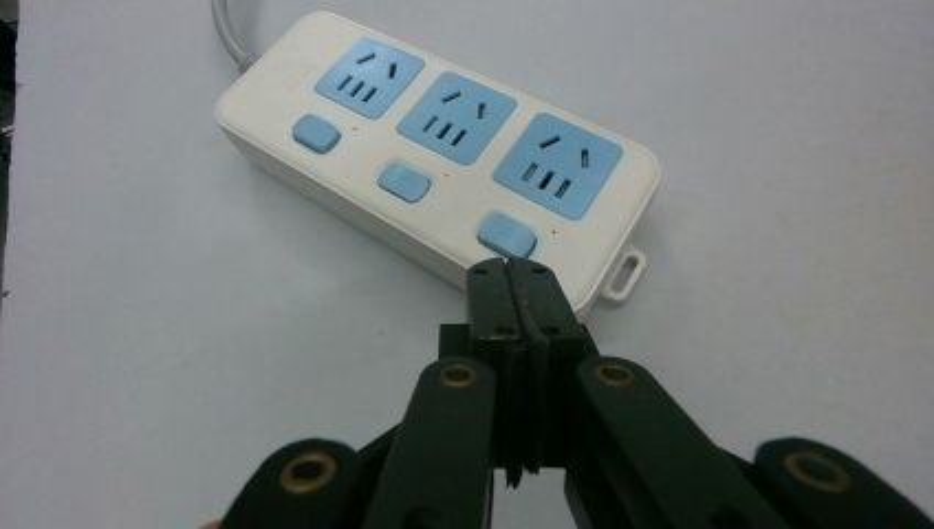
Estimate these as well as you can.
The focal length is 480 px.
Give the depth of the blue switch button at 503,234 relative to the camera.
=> 0.153 meters
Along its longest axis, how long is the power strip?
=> 0.173 meters
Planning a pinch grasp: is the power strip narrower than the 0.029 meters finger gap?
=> no
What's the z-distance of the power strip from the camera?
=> 0.164 meters
